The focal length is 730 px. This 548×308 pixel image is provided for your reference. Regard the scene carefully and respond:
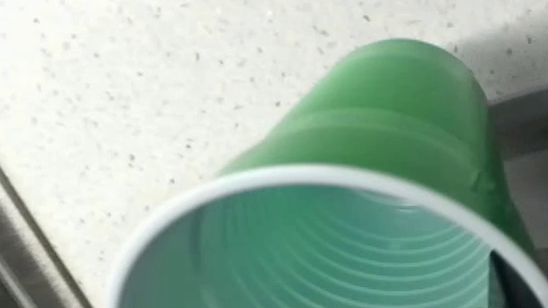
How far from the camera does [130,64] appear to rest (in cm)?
34.1

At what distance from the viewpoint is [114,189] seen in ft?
1.221

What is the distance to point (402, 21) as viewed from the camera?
11.27 inches

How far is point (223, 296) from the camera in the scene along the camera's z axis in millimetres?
184

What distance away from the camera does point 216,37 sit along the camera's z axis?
0.320m

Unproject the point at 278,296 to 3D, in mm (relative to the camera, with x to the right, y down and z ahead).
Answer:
(1, 39, 199)

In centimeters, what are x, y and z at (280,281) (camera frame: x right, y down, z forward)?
(0.2, 3.5, 20.2)

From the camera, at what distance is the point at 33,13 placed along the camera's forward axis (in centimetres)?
34.9

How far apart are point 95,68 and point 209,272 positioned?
19.1 cm

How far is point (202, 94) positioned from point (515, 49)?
5.40 inches

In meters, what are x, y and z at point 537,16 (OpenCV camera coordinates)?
(0.098, -0.052, 0.265)

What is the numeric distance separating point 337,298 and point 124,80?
177 mm

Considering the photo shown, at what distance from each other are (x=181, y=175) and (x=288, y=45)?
0.088m

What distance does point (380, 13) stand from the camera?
11.35 inches

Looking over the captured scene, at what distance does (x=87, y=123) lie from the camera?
1.189 feet

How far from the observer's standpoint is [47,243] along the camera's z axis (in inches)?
15.86
